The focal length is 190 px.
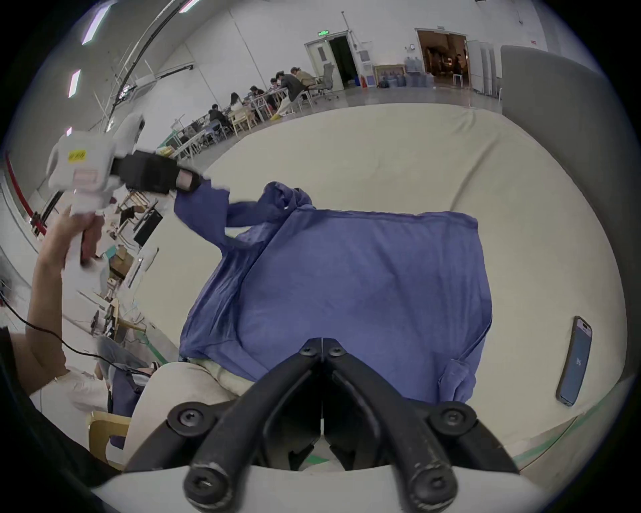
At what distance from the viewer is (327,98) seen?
4155 millimetres

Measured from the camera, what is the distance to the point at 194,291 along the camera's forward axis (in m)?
0.405

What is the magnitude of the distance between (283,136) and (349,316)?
3.389 ft

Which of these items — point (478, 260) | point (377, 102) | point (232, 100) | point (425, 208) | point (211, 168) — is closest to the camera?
point (478, 260)

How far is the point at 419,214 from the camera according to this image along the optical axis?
13.02 inches

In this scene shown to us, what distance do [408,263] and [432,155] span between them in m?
0.398

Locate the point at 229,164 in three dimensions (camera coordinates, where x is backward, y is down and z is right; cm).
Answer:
(-93.1, -53.3, -52.2)

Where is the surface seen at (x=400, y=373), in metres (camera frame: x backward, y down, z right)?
(-0.195, 0.146, 0.101)

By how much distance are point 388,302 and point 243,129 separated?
6.239m

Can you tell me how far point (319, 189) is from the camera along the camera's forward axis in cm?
48.0

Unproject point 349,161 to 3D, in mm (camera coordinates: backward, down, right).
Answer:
(-527, -289, 88)

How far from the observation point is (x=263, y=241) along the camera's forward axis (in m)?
0.392

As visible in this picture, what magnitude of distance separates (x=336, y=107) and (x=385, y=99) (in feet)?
3.590

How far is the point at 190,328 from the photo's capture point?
1.035 feet

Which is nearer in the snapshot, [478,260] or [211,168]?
[478,260]

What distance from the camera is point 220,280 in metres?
0.370

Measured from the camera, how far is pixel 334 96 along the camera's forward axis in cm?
432.0

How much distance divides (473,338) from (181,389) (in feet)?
1.427

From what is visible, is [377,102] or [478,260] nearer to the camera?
[478,260]

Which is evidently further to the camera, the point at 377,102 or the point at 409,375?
the point at 377,102

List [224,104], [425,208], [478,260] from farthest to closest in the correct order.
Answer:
1. [224,104]
2. [425,208]
3. [478,260]

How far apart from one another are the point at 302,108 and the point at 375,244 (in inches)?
215.24

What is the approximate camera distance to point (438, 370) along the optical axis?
0.176 meters
